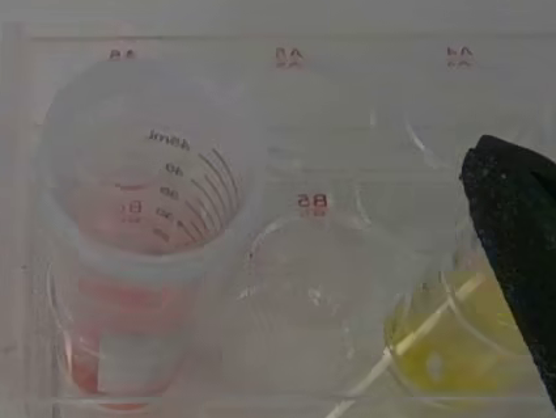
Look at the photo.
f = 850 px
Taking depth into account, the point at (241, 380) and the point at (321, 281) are 3.5 centimeters apart.
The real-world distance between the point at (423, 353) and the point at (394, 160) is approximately 7.3 centimeters.
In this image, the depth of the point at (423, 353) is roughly 20.1 centimeters.
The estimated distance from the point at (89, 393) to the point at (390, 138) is 11.4 centimeters.
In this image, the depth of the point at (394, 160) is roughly 25.8 centimeters.
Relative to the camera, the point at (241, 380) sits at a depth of 22.8 centimeters.
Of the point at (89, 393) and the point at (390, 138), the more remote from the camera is the point at (390, 138).
